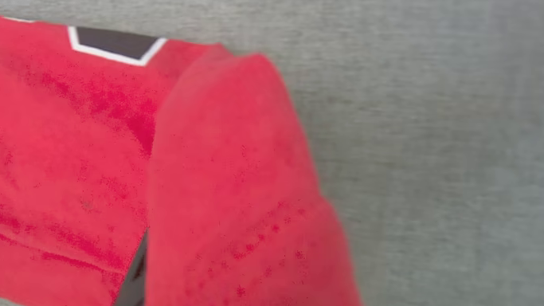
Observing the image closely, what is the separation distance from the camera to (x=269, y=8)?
15.6cm

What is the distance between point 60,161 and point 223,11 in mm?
91

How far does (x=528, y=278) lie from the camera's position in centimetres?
14.5

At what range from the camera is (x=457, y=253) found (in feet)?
0.486

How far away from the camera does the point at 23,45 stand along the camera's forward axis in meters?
0.155

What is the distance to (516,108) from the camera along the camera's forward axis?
0.146 meters

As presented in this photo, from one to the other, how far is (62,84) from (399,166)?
0.136 meters

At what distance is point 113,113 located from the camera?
15.0cm

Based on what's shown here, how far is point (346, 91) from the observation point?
5.98 inches

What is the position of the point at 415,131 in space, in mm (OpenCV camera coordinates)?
(48, -7, 150)

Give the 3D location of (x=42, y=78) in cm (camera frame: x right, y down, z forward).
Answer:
(-9.7, -3.3, 15.3)

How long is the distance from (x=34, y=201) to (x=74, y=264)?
1.34 inches

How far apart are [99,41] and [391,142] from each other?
0.391 feet

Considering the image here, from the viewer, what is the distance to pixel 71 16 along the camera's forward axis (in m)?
0.164

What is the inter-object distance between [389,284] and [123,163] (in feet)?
0.367

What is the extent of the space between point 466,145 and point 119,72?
0.417ft

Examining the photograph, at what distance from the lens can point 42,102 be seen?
0.500ft

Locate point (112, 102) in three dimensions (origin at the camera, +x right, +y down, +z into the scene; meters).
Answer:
(-0.064, -0.021, 0.150)
